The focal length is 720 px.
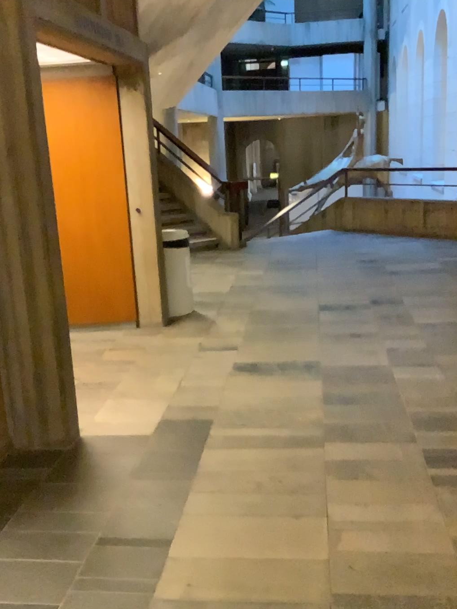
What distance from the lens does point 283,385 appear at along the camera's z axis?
14.5 ft

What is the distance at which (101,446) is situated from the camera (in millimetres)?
3653

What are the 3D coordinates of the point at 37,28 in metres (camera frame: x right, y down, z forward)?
(-0.98, -1.41, 3.70)

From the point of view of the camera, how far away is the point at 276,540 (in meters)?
2.73

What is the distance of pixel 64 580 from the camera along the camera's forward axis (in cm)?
252

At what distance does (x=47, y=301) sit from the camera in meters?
3.55

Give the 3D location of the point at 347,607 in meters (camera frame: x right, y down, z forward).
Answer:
(0.38, 0.98, 2.30)

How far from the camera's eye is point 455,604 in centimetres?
229

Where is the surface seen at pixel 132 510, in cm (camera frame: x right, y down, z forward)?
(-40, 86, 300)

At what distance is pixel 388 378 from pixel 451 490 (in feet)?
4.80

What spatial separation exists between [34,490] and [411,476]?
168cm

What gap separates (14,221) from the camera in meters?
3.41

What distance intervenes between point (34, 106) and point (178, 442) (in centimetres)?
177

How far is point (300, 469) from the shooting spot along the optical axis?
3.30 m

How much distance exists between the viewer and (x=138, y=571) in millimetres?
2570
